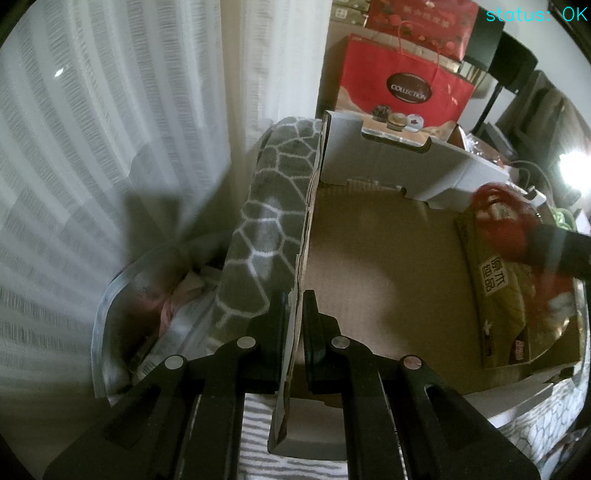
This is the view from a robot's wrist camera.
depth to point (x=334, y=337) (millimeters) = 81
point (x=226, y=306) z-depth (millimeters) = 137
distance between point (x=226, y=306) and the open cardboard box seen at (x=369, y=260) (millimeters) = 100
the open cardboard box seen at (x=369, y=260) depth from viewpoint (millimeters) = 155
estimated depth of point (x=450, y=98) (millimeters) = 392
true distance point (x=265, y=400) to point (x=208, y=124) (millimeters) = 275
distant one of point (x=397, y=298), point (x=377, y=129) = point (x=377, y=129)
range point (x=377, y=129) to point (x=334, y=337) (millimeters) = 592
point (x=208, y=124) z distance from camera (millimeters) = 238
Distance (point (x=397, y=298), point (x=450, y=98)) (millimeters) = 550
